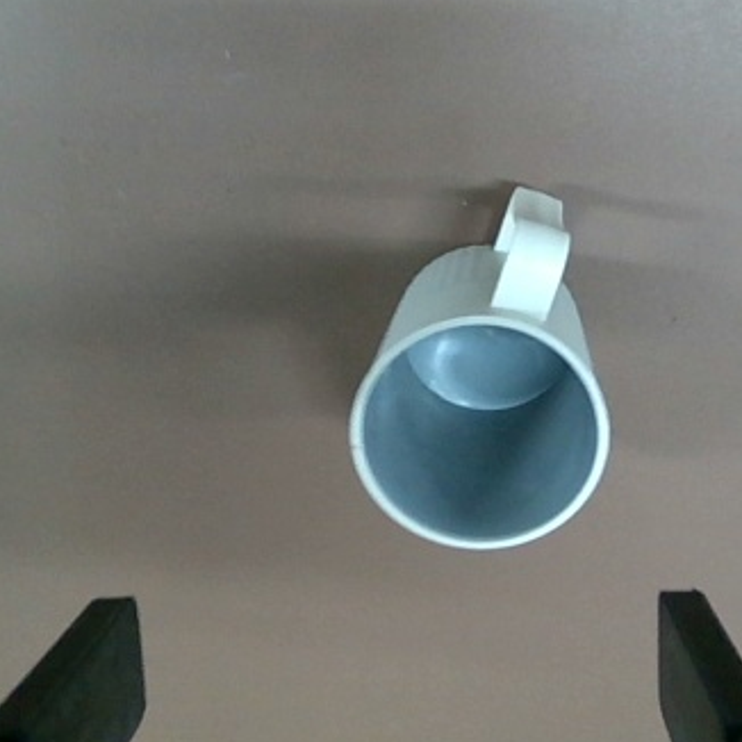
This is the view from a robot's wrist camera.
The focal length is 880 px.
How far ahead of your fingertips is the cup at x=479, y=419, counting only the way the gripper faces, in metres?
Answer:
Roughly 0.201 m.
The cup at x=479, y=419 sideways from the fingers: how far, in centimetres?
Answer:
Right by 2.0 cm.
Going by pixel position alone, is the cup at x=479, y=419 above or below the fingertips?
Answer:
Above.
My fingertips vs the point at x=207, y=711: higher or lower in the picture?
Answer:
Higher.
